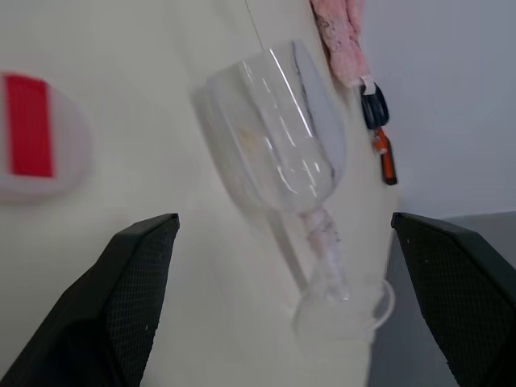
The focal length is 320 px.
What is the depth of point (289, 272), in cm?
22.9
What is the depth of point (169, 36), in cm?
17.1
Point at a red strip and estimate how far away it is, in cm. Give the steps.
Pixel: (27, 101)
Endpoints: (26, 77), (31, 175)
Apparent size = sqrt((31 - 26)**2 + (175 - 77)**2) = 98 px
Real size ~ 2.8 cm
Distance = focal length * real size / apparent size = 320 * 2.8 / 98 = 9.1 cm
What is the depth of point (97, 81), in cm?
12.4
